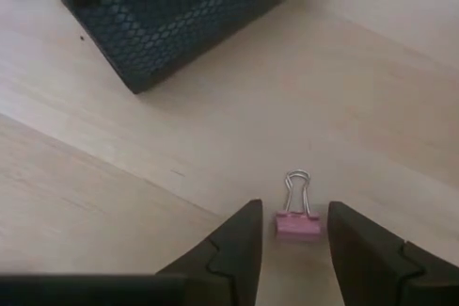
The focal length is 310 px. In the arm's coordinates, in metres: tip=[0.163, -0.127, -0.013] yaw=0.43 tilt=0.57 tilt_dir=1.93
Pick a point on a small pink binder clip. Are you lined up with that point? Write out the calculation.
Small pink binder clip: pixel (298, 224)
Going straight down, the gripper lands at: (296, 220)
Error right in the picture ≈ 0.000 m
Error up in the picture ≈ -0.001 m
Picture right, in the arm's axes = (cos(yaw), sin(yaw)) = (cos(0.43), sin(0.43)) = (0.909, 0.417)
Picture up, in the arm's axes = (-sin(yaw), cos(yaw)) = (-0.417, 0.909)
Move = error right × picture right + error up × picture up = 0.000 × (0.909, 0.417) + (-0.001) × (-0.417, 0.909) = (0.000, -0.001) m
Target = tip + move = (0.163, -0.127) + (0.000, -0.001) = (0.163, -0.128) m
Distance to move = √(0.000² + (-0.001)²) = 0.001 m
Lined up (within 0.02 m)? 0.001 < 0.02, so yes
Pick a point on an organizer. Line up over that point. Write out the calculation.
Organizer: pixel (164, 34)
Going straight down, the gripper lands at: (296, 220)
Error right in the picture ≈ -0.047 m
Error up in the picture ≈ 0.062 m
Picture right, in the arm's axes = (cos(yaw), sin(yaw)) = (cos(0.43), sin(0.43)) = (0.909, 0.417)
Picture up, in the arm's axes = (-sin(yaw), cos(yaw)) = (-0.417, 0.909)
Move = error right × picture right + error up × picture up = -0.047 × (0.909, 0.417) + 0.062 × (-0.417, 0.909) = (-0.069, 0.037) m
Target = tip + move = (0.163, -0.127) + (-0.069, 0.037) = (0.094, -0.090) m
Distance to move = √((-0.069)² + 0.037²) = 0.078 m
Lined up before the move (within 0.02 m)? 0.078 ≥ 0.02, so no
